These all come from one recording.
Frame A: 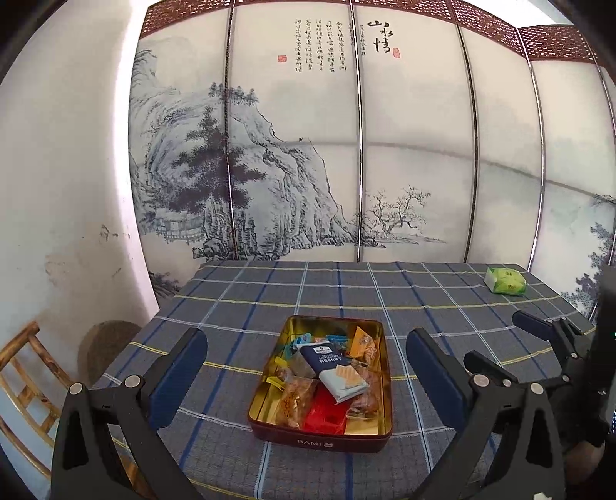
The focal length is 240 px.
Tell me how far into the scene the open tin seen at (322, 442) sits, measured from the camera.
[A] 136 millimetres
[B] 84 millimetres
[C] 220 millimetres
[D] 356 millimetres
[C]
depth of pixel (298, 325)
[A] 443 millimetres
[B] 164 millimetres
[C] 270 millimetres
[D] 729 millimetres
[A]
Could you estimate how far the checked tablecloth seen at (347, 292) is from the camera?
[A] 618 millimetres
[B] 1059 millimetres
[A]
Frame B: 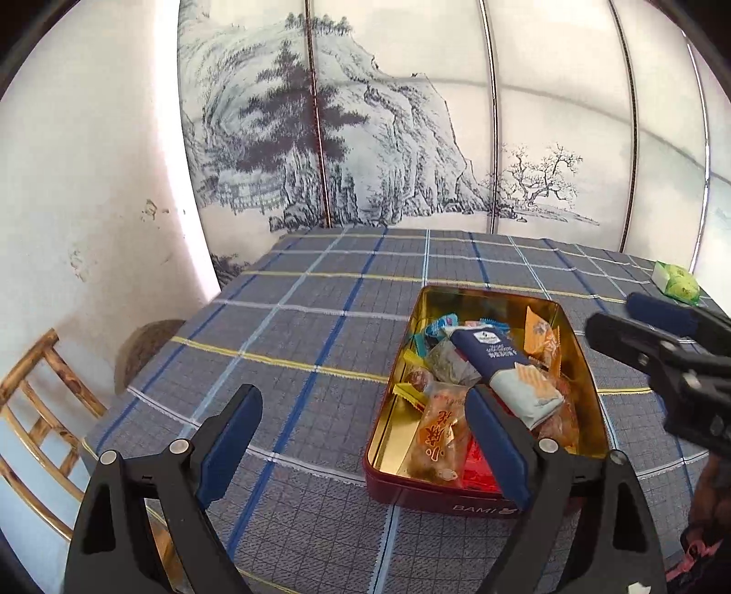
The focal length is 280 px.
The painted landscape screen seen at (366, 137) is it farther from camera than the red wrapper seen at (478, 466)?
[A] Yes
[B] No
[A]
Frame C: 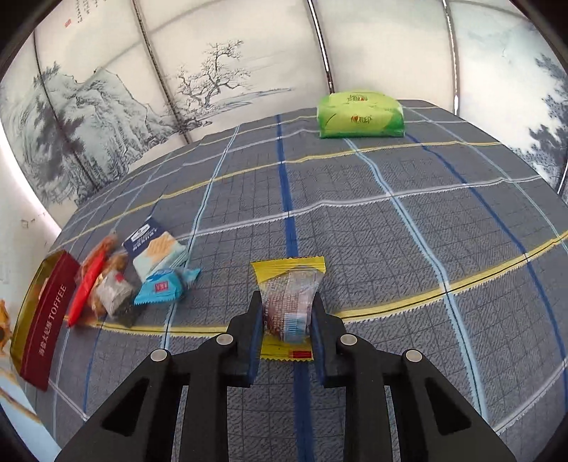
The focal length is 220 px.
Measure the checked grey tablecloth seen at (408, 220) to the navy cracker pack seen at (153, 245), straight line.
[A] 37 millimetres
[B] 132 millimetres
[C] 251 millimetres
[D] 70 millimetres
[C]
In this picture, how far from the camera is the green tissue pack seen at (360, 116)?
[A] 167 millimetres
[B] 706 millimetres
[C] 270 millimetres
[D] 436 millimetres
[C]
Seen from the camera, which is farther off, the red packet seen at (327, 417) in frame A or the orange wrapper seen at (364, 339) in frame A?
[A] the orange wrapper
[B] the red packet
[A]
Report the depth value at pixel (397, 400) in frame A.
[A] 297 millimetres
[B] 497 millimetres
[A]
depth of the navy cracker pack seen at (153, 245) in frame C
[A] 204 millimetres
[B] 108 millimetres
[A]
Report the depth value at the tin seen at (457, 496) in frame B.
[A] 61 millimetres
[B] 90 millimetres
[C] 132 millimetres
[C]
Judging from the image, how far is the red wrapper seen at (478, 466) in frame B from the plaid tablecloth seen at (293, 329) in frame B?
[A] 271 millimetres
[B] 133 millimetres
[A]
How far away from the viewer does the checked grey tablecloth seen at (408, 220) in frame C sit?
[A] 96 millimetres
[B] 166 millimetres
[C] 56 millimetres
[B]
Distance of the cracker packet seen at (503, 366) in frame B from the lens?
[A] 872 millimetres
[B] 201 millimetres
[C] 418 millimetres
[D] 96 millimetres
[B]
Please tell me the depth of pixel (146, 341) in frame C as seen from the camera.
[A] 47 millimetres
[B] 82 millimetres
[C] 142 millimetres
[C]
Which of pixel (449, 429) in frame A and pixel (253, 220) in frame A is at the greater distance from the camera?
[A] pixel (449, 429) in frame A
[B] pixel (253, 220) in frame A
[B]
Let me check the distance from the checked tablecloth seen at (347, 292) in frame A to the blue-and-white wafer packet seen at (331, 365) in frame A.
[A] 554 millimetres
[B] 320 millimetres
[B]
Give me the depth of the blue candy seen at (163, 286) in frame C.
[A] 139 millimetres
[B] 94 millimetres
[A]
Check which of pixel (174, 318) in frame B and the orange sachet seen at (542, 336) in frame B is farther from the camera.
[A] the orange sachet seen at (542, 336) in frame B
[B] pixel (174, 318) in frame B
[B]
